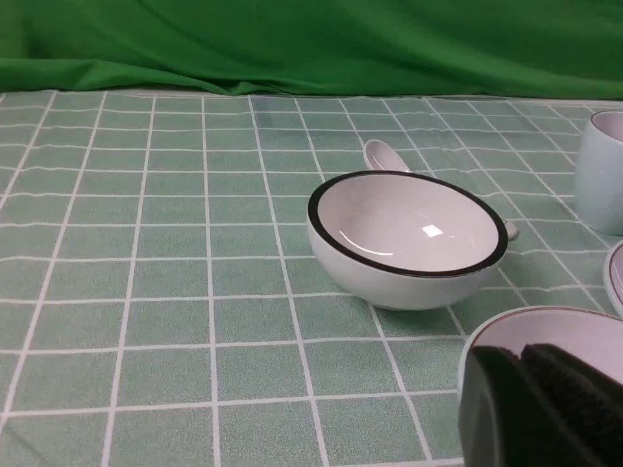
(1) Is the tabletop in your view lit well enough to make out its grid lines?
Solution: Yes, the tabletop is well lit and its pale grid lines show clearly.
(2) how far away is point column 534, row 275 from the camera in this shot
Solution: 39.9 cm
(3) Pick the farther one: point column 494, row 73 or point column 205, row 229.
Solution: point column 494, row 73
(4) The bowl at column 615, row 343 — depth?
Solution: 30.4 cm
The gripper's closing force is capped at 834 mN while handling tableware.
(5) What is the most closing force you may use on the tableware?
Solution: I may use at most 834 mN of closing force.
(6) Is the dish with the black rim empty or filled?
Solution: The dish with the black rim is empty.
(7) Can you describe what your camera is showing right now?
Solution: I see a green table with a pale grid, a white bowl with a black rim, other white dishes to the right, green fabric behind, and part of a dark gripper at the lower right.
